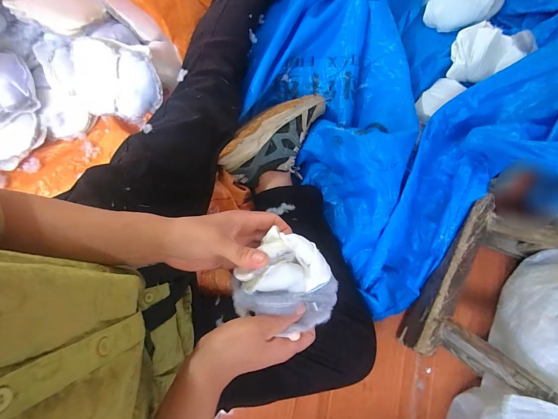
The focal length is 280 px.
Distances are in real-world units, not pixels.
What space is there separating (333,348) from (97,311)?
1.147 feet

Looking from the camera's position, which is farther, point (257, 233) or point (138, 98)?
point (138, 98)

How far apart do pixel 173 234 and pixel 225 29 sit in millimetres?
509

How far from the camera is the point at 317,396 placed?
556 millimetres

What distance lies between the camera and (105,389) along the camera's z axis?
19.8cm

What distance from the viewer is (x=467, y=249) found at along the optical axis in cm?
49.5

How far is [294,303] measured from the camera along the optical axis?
275 millimetres

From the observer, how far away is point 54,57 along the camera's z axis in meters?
0.587

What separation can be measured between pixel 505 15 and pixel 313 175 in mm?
610

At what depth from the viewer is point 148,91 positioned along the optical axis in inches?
22.88

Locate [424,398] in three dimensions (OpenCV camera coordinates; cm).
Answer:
(29.6, 38.3, 56.0)

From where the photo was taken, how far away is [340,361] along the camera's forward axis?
0.438m

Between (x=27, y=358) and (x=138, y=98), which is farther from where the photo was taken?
(x=138, y=98)

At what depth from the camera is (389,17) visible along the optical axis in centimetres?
61.6

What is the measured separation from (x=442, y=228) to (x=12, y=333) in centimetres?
60.8

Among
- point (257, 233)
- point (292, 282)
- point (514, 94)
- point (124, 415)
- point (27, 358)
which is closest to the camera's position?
point (27, 358)

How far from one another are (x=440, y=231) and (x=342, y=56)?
0.436 m

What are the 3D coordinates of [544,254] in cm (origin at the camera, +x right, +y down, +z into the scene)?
(51.0, 8.7, 53.0)

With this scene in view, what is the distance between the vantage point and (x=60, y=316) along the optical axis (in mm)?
193

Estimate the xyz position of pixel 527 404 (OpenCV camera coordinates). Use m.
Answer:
(0.354, 0.278, 0.393)

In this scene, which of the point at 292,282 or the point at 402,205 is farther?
the point at 402,205

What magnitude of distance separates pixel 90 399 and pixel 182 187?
33.0 cm

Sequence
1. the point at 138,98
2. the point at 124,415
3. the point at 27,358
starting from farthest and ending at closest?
the point at 138,98
the point at 124,415
the point at 27,358
